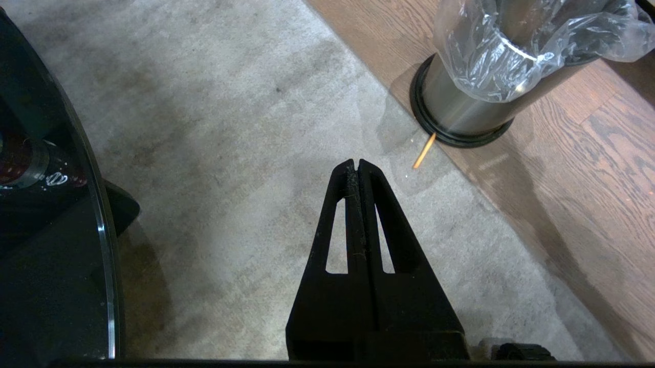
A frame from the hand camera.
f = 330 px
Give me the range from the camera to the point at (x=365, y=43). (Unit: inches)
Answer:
Maybe 30.8 in.
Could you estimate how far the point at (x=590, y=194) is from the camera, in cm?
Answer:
Maybe 71.1 cm.
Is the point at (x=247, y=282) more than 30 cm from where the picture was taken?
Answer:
Yes
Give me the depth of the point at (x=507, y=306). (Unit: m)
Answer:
Around 0.667 m.
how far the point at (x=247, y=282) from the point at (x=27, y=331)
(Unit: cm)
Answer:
Approximately 44.5 cm.
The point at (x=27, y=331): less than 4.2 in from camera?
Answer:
No
